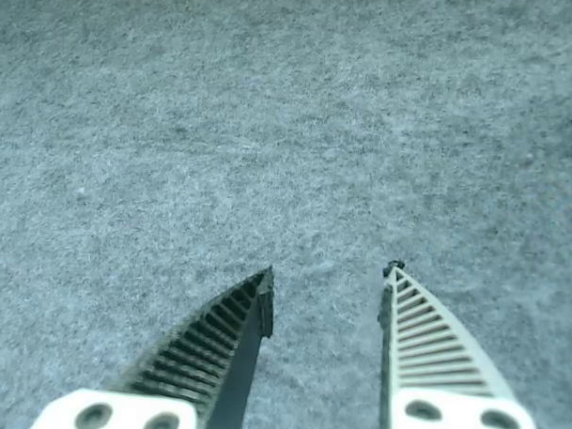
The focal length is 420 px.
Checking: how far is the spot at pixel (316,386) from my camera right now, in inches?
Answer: Close to 6.1 inches.
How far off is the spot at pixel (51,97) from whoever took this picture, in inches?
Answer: Estimated at 10.0 inches.
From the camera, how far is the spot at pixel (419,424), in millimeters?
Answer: That's 66 millimeters.
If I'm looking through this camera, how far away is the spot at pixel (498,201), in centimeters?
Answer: I'd estimate 16.8 centimeters.
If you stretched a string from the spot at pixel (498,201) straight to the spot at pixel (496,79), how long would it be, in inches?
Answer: Roughly 2.4 inches.
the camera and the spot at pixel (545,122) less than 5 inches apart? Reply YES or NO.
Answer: NO
